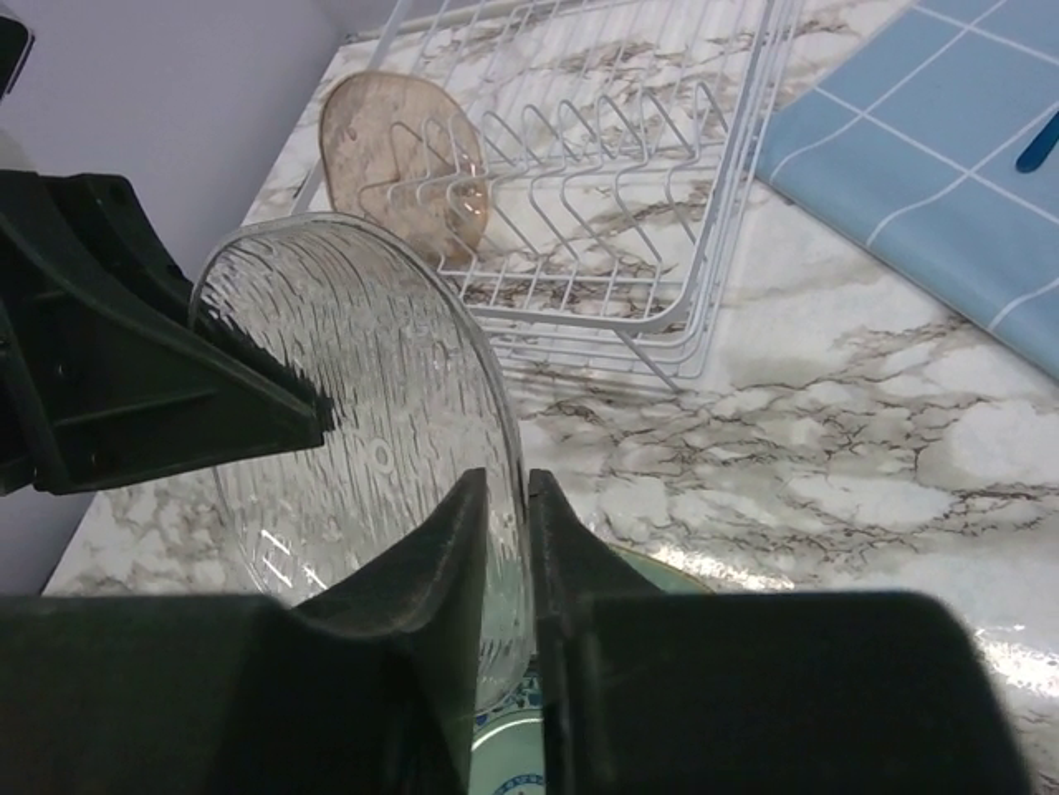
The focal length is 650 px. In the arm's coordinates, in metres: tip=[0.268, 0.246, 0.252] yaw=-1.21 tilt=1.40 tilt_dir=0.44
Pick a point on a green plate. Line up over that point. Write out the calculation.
Green plate: at (508, 744)
Where the gripper would land: (723, 638)
Error right in the picture ≈ -0.090 m
Error up in the picture ≈ -0.047 m
Picture right, in the arm's axes = (cos(yaw), sin(yaw)) = (cos(-1.21), sin(-1.21)) = (0.353, -0.936)
Picture up, in the arm's axes = (-sin(yaw), cos(yaw)) = (0.936, 0.353)
Move = error right × picture right + error up × picture up = -0.090 × (0.353, -0.936) + (-0.047) × (0.936, 0.353) = (-0.076, 0.068) m
Goal = tip + move = (0.268, 0.246) + (-0.076, 0.068) = (0.192, 0.314) m
Distance to move = √((-0.076)² + 0.068²) = 0.102 m
Lined up before moving (within 0.02 m)? 0.102 ≥ 0.02, so no
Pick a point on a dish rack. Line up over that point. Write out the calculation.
Dish rack: at (616, 111)
Where the gripper would land: (723, 638)
Error right in the picture ≈ -0.016 m
Error up in the picture ≈ 0.386 m
Picture right, in the arm's axes = (cos(yaw), sin(yaw)) = (cos(-1.21), sin(-1.21)) = (0.353, -0.936)
Picture up, in the arm's axes = (-sin(yaw), cos(yaw)) = (0.936, 0.353)
Move = error right × picture right + error up × picture up = -0.016 × (0.353, -0.936) + 0.386 × (0.936, 0.353) = (0.356, 0.151) m
Goal = tip + move = (0.268, 0.246) + (0.356, 0.151) = (0.624, 0.397) m
Distance to move = √(0.356² + 0.151²) = 0.387 m
Lined up before moving (within 0.02 m)? 0.387 ≥ 0.02, so no
